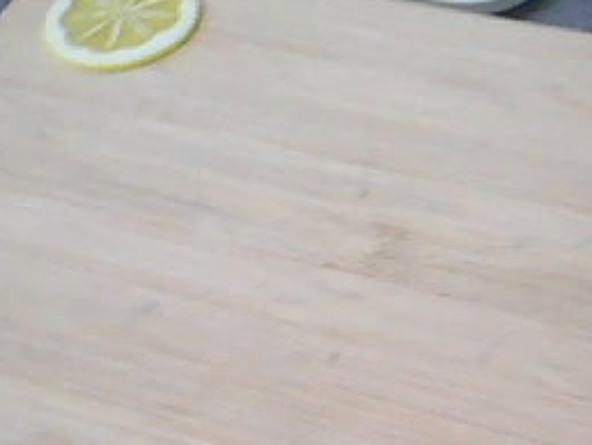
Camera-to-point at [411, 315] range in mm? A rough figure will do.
338 mm
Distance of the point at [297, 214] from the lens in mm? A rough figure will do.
371 mm
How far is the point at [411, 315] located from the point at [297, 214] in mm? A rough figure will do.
57 mm
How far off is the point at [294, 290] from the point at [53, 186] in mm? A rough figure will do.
97 mm
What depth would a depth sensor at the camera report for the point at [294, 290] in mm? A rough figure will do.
350 mm
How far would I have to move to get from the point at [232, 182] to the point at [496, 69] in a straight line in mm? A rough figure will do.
104 mm
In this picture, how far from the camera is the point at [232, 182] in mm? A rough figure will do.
385 mm
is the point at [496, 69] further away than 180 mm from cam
yes
